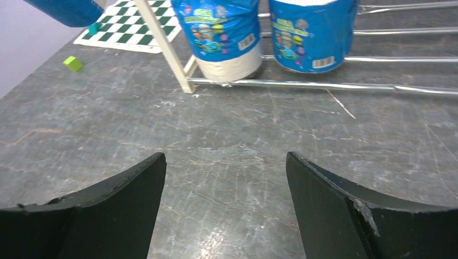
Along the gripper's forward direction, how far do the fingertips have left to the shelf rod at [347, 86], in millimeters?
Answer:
approximately 159 millimeters
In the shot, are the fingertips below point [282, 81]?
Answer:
yes
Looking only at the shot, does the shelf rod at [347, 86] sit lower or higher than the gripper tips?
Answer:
higher
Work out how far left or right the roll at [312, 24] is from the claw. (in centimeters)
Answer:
right 9.5 centimeters
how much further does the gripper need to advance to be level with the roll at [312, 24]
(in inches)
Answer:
approximately 6.9 inches
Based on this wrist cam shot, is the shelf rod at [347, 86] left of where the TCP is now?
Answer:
no
